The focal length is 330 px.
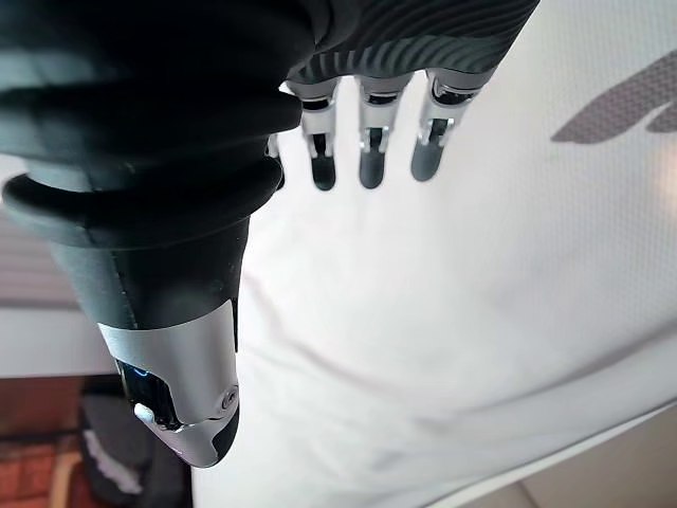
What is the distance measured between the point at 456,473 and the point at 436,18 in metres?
0.395

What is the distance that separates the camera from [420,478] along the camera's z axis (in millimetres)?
350

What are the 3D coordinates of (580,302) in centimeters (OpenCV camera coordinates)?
(16.1, 2.1, 20.8)

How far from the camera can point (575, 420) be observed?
0.874ft

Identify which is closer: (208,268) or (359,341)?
(208,268)

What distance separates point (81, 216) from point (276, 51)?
0.127 ft

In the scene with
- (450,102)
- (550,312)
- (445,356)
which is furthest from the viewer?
(445,356)

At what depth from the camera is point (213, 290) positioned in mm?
59

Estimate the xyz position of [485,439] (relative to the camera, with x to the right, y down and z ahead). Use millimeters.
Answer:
(148, 156, 303)

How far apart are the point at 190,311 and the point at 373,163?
0.135 meters

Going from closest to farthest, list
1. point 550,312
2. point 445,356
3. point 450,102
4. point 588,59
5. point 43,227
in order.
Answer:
point 43,227 < point 450,102 < point 588,59 < point 550,312 < point 445,356

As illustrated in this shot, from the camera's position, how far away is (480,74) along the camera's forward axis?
113mm

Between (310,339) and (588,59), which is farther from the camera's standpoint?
(310,339)

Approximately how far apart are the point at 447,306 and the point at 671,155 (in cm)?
14.7

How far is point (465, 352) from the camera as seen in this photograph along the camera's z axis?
0.834 ft

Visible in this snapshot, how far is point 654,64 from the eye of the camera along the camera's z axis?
0.161m

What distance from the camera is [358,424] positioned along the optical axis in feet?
1.081

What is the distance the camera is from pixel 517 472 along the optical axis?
35.8cm

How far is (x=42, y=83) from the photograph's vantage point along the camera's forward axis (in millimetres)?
37

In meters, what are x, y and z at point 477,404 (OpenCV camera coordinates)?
(0.127, 0.111, 0.272)

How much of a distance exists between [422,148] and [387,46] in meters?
0.078

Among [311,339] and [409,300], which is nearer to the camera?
[409,300]

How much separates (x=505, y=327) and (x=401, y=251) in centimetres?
9.2
